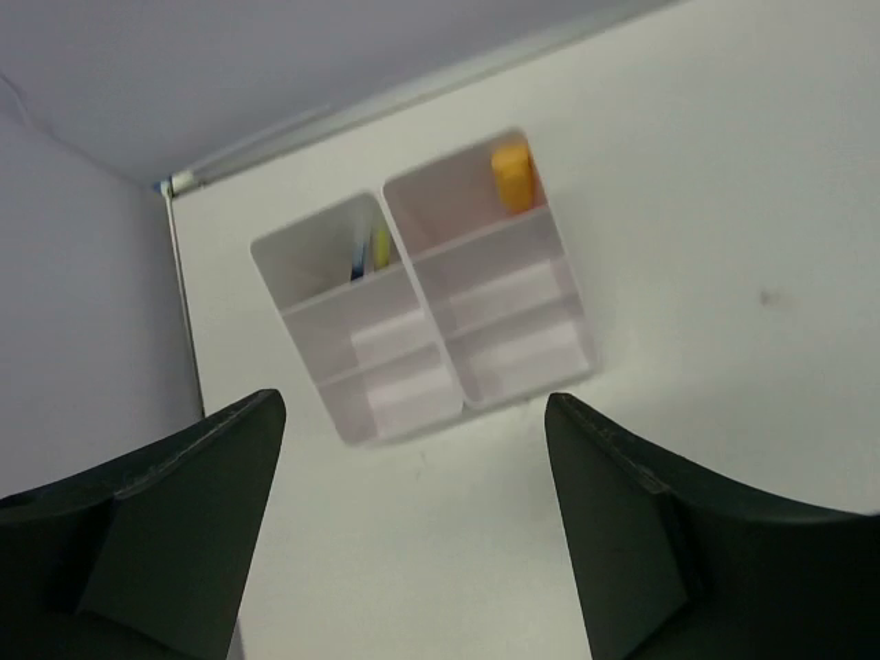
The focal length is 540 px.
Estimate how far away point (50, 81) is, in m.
0.405
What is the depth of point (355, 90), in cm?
50.1
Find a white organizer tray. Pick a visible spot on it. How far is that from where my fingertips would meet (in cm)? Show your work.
Where the fingertips would meet: at (414, 400), depth ≈ 14.9 cm
White organizer tray: at (481, 268), depth ≈ 39.6 cm
Ahead = object depth - fingertip depth = 39.6 - 14.9 = 24.7 cm
Right of the fingertips ≈ 4.0 cm
Down from the fingertips ≈ -6.9 cm
Straight-line distance = √(ahead² + right² + down²) = √(24.7² + 4.0² + (-6.9)²) = 26.0 cm
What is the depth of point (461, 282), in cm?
41.4
